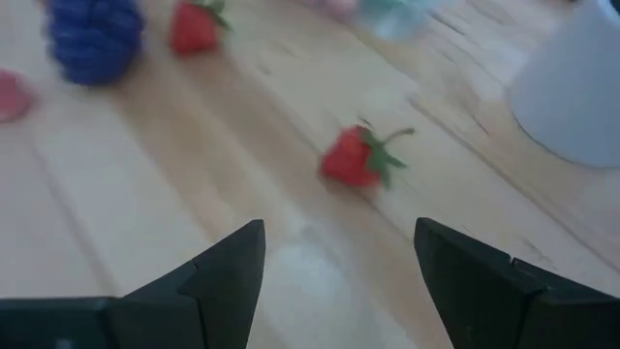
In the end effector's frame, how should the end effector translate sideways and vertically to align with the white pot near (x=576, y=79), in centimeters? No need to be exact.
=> Move the gripper 14 centimeters right and 5 centimeters up.
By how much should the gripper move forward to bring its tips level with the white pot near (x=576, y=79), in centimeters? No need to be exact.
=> 9 centimeters more.
